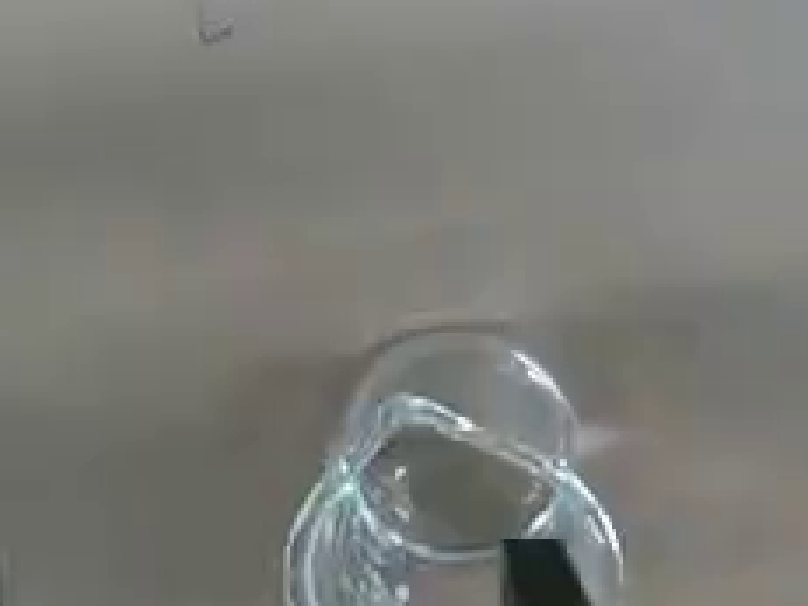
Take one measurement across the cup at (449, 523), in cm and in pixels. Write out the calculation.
Actual size ≈ 5.9 cm
Edge pixels: (295, 523), (610, 523)
Size in the image = 610 − 295 = 315 px
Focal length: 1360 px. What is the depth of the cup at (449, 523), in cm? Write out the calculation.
Distance from the camera = focal length × actual size ÷ size in the image = 1360 × 5.9 ÷ 315 = 25.5 cm
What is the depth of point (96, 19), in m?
0.249
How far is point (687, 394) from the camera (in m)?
0.248
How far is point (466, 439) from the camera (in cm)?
25.3
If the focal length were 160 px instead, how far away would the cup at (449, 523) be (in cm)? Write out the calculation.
Distance from the camera = focal length × actual size ÷ size in the image = 160 × 5.9 ÷ 315 = 3.0 cm
